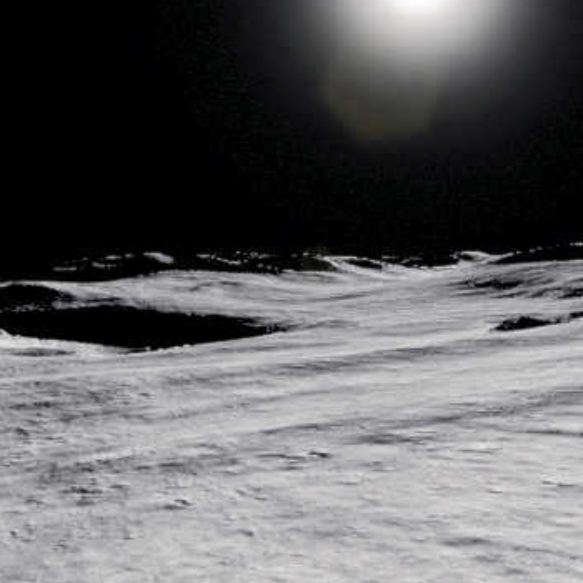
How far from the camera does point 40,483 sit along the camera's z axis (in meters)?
21.8

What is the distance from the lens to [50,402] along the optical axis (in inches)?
1727

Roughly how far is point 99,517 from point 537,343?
163 ft

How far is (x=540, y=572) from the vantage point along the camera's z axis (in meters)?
9.13

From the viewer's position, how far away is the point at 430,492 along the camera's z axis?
1399 centimetres

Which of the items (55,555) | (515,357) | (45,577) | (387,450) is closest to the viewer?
(45,577)

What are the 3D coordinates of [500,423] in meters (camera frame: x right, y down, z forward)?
(8.24, 5.37, 20.63)

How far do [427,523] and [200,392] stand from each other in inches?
1374

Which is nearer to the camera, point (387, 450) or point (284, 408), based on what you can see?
point (387, 450)

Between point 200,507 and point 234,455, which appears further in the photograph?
point 234,455

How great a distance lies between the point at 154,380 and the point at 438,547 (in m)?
44.4

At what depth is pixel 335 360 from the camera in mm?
56987

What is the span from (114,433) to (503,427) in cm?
2246

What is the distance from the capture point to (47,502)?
18.6 meters

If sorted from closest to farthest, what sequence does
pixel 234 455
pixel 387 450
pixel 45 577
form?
pixel 45 577, pixel 387 450, pixel 234 455

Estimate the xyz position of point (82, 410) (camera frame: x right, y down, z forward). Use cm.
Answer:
(-1611, 945, 4028)

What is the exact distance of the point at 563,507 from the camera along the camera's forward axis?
39.0 feet

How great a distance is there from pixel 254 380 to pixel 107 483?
29.1 meters

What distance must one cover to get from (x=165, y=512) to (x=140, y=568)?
12.7ft

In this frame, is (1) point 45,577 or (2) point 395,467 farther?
(2) point 395,467

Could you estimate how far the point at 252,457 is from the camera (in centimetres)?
2084

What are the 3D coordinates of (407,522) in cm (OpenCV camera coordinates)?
(274, 554, 1215)

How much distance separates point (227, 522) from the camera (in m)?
13.8
